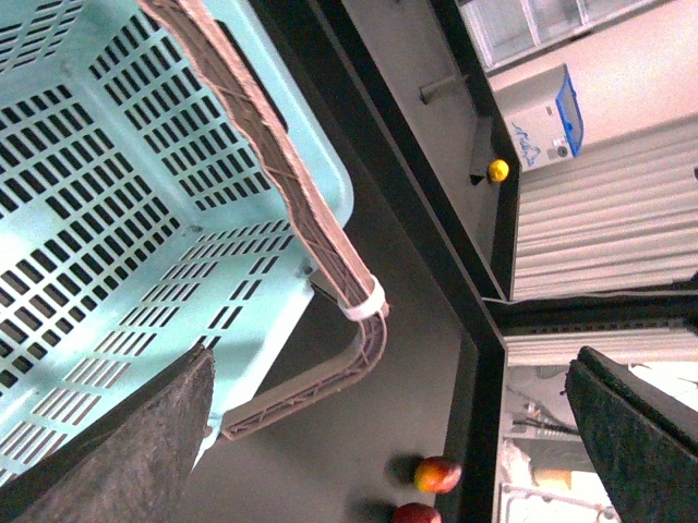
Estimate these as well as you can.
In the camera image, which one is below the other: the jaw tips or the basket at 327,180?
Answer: the jaw tips
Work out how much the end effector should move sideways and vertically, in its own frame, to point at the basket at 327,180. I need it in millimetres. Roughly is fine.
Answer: left: 29 and down: 65
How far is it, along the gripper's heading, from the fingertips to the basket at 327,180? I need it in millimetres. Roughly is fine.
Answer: 311
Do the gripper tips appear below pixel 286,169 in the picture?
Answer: yes
